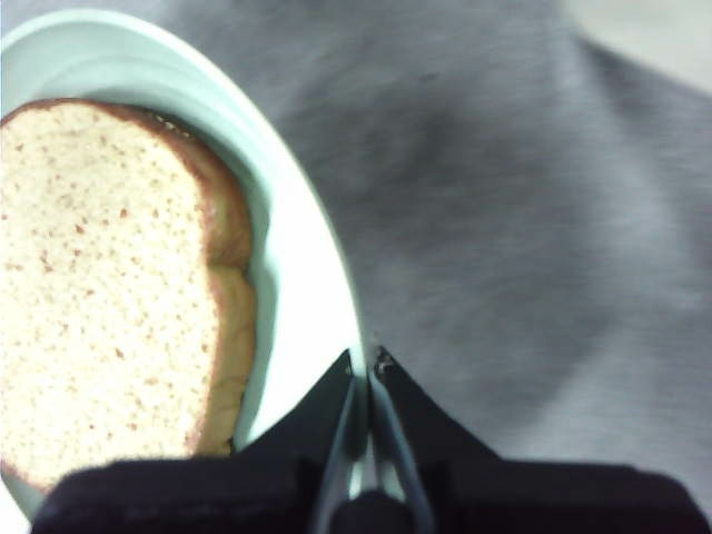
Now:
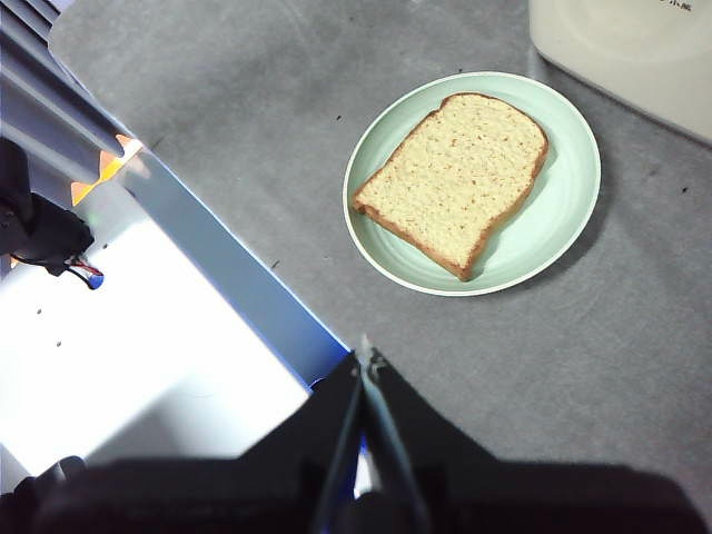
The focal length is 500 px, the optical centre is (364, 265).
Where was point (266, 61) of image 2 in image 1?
hidden
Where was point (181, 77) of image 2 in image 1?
hidden
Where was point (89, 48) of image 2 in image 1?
out of view
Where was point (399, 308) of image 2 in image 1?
out of view
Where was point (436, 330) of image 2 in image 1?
out of view
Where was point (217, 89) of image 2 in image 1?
hidden
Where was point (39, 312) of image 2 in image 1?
out of view
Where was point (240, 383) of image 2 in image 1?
out of view
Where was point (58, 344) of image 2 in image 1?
out of view
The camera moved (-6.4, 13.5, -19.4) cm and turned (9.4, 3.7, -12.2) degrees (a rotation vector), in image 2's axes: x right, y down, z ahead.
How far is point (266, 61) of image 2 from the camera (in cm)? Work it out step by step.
Match in image 1: hidden, so can't triangulate
Depth ≈ 54.3 cm
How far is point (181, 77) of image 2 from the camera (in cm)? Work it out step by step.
Match in image 1: hidden, so can't triangulate
Depth ≈ 57.4 cm
